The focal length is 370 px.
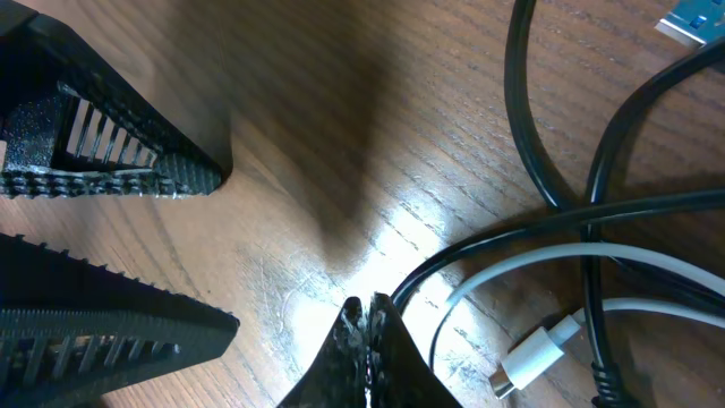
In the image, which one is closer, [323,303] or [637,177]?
[637,177]

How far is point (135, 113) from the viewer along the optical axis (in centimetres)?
13.5

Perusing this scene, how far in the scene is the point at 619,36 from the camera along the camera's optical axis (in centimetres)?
9.5

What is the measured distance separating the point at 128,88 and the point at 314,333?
0.384 feet

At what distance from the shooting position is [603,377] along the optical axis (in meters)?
0.094

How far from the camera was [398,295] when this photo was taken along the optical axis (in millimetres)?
125

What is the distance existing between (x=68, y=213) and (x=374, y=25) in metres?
0.230

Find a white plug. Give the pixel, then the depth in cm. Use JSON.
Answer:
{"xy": [532, 358], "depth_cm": 10.8}

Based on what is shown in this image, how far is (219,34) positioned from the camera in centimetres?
16.1

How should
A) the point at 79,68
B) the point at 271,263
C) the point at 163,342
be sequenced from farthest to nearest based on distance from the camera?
1. the point at 271,263
2. the point at 79,68
3. the point at 163,342

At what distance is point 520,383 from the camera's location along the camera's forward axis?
0.359ft

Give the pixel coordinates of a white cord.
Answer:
[590,249]

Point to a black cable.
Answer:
[487,239]

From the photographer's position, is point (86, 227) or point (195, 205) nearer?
point (195, 205)

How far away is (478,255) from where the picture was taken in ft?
0.377

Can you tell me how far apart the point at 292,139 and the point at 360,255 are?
5.3 cm

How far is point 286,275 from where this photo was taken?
15.1 centimetres

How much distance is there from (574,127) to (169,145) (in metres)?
0.142

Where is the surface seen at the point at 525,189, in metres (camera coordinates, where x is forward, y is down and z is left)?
(0.108, -0.004, -0.049)

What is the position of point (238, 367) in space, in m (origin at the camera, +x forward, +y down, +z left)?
(0.168, 0.076, 0.056)
